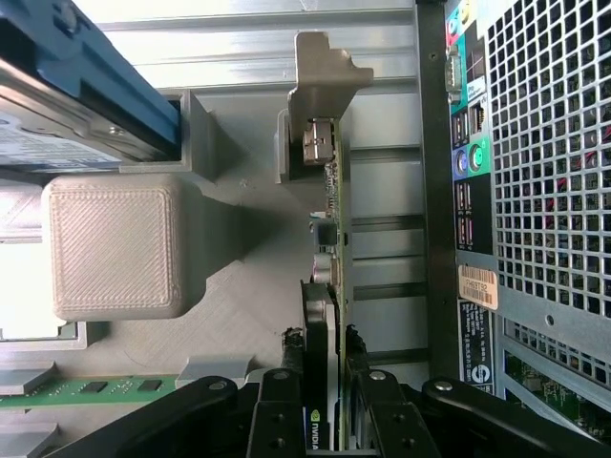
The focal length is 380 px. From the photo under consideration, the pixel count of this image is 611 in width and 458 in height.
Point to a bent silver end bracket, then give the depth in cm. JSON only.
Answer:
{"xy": [319, 68], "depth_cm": 11.6}

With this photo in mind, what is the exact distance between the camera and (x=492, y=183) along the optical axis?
6.59 inches

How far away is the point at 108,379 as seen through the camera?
0.684ft

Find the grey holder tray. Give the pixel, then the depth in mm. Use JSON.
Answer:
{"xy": [238, 311], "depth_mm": 216}

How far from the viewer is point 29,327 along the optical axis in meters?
0.20

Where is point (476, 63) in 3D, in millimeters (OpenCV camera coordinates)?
(80, -79, 173)

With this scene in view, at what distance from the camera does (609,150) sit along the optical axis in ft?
0.35

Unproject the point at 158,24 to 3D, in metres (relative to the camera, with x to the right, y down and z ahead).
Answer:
(-0.084, -0.120, 0.214)

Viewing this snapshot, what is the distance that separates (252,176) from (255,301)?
0.07 metres

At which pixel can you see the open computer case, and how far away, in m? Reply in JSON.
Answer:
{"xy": [555, 142], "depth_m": 0.126}

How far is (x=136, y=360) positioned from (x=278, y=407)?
0.16 m

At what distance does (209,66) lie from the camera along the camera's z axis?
0.707 feet

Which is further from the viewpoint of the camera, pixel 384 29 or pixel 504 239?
pixel 384 29

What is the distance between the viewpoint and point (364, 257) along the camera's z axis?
221 mm

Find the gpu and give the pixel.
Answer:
(333,195)

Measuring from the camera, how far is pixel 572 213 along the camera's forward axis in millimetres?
120

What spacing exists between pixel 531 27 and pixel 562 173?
0.06 m

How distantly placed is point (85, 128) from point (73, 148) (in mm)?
33

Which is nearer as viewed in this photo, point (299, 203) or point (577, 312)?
point (577, 312)

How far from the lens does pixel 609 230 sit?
0.351ft

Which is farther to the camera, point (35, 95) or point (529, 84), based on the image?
point (529, 84)
